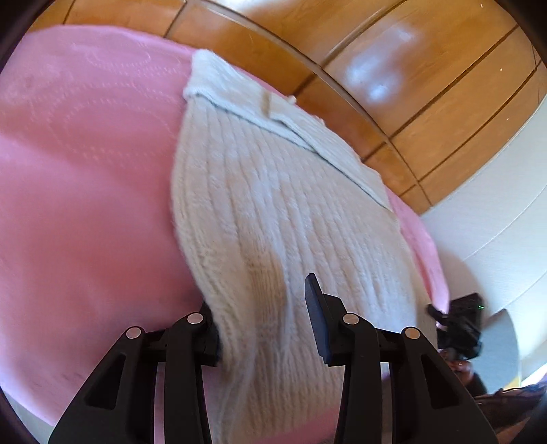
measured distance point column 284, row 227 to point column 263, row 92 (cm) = 26.3
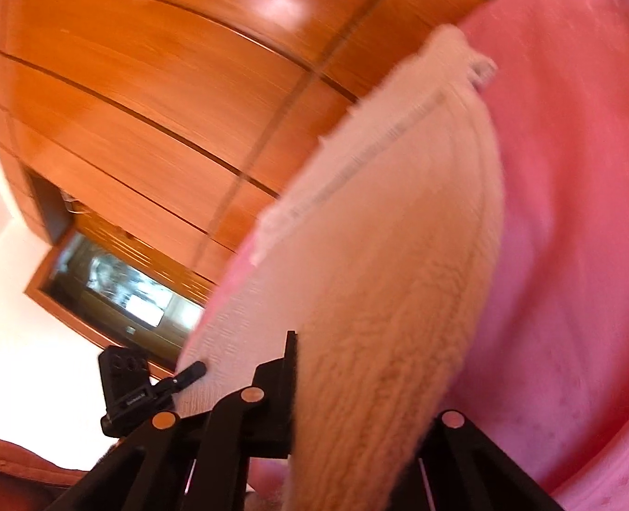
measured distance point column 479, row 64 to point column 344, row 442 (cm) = 26.4
